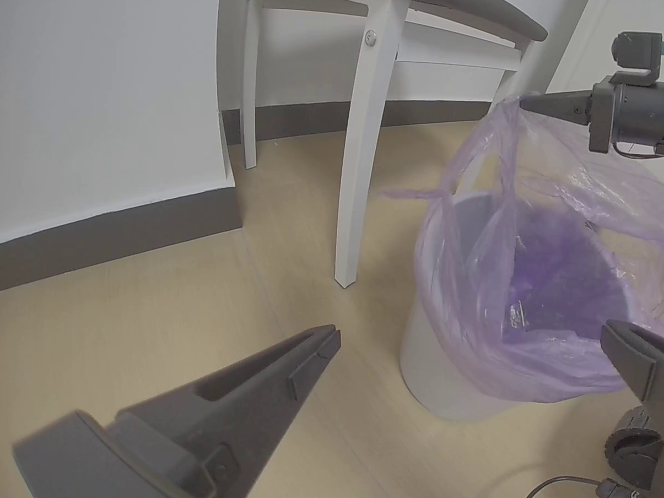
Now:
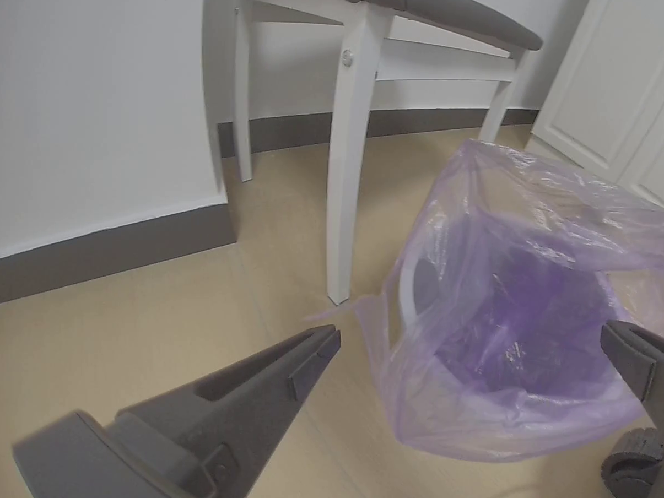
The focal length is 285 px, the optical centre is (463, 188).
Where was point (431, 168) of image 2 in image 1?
[433, 159]
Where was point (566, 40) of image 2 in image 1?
[567, 34]
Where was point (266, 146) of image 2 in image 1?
[270, 135]
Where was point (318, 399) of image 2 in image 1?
[327, 381]
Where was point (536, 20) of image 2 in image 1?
[541, 13]
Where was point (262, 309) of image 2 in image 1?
[269, 293]
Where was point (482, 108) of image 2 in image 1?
[485, 101]
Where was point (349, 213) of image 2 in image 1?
[362, 193]
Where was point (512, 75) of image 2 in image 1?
[517, 65]
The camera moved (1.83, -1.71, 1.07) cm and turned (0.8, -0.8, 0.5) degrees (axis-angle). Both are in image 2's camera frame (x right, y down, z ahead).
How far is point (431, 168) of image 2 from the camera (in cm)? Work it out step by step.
Match in image 1: (433, 159)
Lens distortion: small
Without the rotation = (433, 159) rotated by (-0.8, 0.8, -0.5) degrees = (437, 163)
Disparity in x = 437 - 431 = 6 px, too small to triangulate
Depth by eye ~ 84.3 cm
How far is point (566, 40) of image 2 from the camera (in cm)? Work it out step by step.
Match in image 1: (567, 34)
Lens distortion: too large to triangulate
Depth by eye ~ 125.7 cm
